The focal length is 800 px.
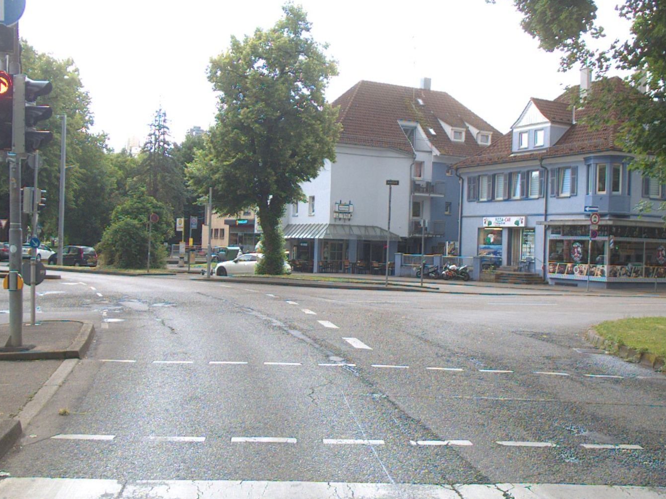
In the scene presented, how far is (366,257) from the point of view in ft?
216

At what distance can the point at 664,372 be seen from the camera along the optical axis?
36.1 feet

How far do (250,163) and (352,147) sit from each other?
19078 mm

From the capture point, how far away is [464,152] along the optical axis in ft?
202

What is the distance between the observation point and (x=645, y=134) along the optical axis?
1508 cm

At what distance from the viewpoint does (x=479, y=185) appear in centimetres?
5365

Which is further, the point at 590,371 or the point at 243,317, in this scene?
the point at 243,317

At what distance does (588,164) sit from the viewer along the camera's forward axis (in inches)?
1768

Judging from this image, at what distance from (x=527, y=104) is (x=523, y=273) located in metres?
10.2

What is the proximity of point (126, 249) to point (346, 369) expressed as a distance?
3477cm

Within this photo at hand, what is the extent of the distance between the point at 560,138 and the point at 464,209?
29.2ft

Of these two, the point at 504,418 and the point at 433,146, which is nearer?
the point at 504,418

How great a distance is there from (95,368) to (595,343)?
9177 mm

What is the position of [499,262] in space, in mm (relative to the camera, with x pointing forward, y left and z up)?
(51462, -10680, -803)

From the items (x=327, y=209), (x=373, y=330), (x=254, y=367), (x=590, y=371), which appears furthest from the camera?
(x=327, y=209)

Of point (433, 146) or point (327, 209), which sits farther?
point (433, 146)

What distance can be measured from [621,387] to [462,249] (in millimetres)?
45678

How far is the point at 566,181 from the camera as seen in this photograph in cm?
4687

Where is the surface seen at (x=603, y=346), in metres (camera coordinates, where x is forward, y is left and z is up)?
(13.98, -4.70, -1.60)

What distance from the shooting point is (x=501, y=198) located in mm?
51767

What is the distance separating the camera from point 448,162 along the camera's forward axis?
6133 cm

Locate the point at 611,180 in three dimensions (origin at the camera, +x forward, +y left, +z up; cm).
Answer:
(4364, -1514, 361)

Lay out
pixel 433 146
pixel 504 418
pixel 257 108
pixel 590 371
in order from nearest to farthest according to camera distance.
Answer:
pixel 504 418 < pixel 590 371 < pixel 257 108 < pixel 433 146
